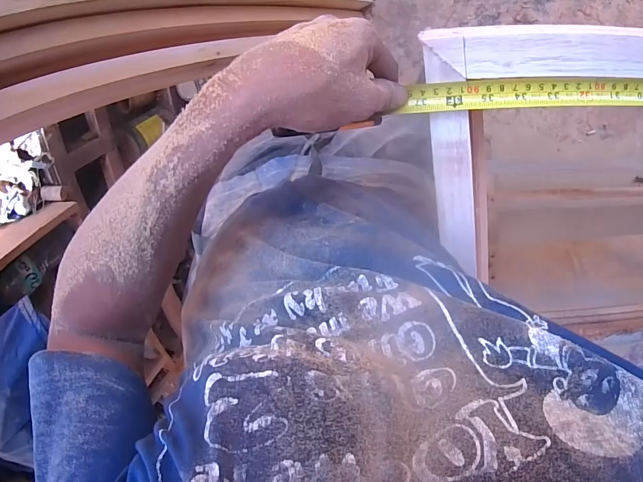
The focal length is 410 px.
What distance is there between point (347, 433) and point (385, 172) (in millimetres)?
385

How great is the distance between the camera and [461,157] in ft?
0.985

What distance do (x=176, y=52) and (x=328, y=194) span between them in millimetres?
400

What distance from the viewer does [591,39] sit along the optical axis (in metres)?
0.213

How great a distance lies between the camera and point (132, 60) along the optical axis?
0.557 metres

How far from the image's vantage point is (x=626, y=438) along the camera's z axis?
5.79 inches

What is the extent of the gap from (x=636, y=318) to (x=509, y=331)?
1.406 ft

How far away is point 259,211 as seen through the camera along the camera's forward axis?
0.356 m

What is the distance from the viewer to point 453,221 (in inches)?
12.94

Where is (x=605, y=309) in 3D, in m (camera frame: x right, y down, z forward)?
(0.410, 0.113, 0.485)

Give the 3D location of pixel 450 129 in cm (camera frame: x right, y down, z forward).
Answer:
(9.7, -8.6, 29.0)

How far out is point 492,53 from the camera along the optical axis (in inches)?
9.75

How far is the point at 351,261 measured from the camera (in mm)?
292

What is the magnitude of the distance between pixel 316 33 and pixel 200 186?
0.111m

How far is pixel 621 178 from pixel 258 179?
121.2 cm

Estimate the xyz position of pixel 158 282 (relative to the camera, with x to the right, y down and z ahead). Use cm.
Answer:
(-11.3, 3.0, 26.0)

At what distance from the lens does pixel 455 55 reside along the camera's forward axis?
0.256 meters
